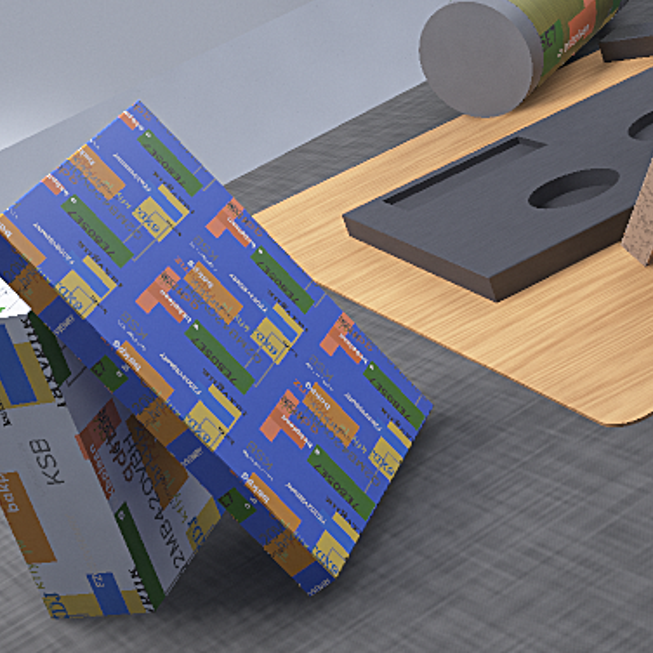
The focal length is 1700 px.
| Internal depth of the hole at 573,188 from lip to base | 0.009 metres |
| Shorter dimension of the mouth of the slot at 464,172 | 0.031 metres |
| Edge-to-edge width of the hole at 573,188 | 0.042 metres |
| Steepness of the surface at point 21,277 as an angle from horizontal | 90 degrees |
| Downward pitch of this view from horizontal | 21 degrees |
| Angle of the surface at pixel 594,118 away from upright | 90 degrees |
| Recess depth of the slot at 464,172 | 0.004 metres |
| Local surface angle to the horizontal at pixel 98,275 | 63 degrees |
